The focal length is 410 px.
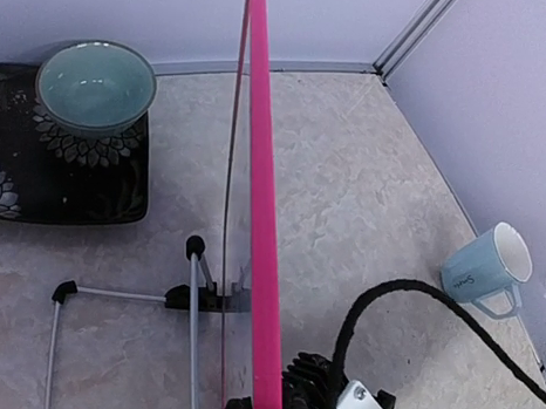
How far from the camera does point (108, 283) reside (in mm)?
349

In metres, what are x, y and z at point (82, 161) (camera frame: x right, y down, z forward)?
(-0.191, -0.044, 0.385)

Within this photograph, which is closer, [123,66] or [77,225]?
[77,225]

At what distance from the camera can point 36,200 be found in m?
0.342

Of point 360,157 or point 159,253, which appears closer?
point 159,253

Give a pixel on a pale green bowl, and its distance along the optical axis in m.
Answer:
(96, 84), 0.396 m

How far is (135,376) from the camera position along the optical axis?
318mm

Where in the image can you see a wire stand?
(120, 374)

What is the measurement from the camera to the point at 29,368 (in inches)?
11.03

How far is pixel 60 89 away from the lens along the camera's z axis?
0.369 m

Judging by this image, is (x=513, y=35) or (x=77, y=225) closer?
(x=77, y=225)

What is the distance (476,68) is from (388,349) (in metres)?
0.506

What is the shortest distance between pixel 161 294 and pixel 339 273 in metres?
0.207

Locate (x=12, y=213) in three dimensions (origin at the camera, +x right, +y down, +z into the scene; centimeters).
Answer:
(-23.0, 0.8, 31.7)

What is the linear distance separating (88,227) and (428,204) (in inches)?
19.01

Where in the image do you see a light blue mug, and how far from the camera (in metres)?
(488, 268), 0.460 metres

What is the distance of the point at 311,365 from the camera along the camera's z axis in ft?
0.674

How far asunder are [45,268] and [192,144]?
219mm

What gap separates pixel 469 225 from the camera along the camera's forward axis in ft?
2.096

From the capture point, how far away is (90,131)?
1.139 ft
